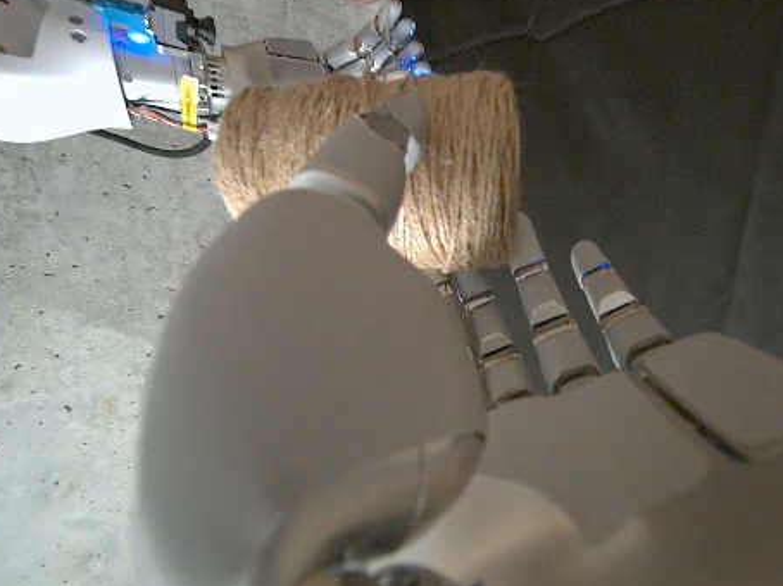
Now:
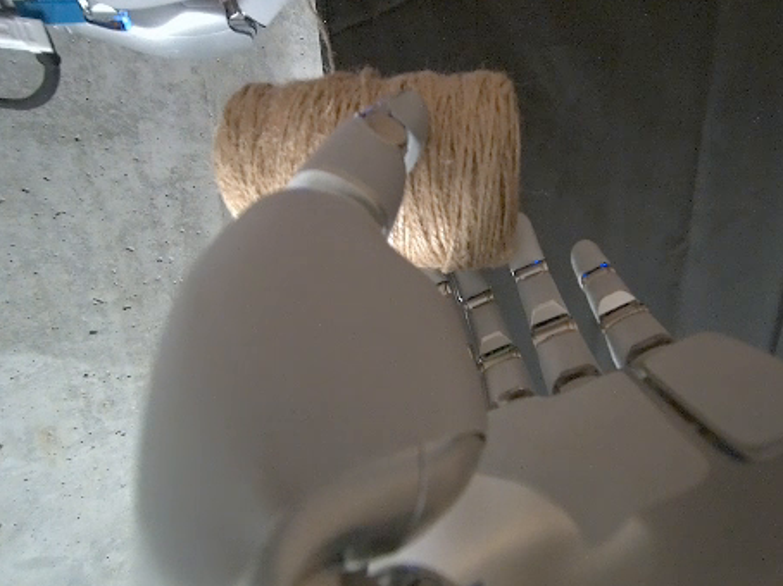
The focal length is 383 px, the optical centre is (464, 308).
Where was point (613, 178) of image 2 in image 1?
[660, 224]
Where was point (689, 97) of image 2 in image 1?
[741, 155]
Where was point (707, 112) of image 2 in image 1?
[759, 171]
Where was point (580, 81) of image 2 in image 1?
[634, 132]
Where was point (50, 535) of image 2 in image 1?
[96, 499]
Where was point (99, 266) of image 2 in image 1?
[175, 257]
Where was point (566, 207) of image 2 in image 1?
[611, 247]
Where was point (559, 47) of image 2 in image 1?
[617, 99]
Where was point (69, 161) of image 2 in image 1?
[166, 163]
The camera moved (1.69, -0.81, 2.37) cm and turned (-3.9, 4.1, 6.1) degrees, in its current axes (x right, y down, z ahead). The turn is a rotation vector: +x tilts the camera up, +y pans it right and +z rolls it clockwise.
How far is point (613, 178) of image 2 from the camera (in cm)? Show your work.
Same point in image 1: (660, 224)
Lens distortion: small, but non-square pixels can throw off triangulation
Depth: about 42.3 cm
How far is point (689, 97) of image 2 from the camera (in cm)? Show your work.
Same point in image 1: (741, 155)
Lens distortion: small, but non-square pixels can throw off triangulation
Depth: about 35.7 cm
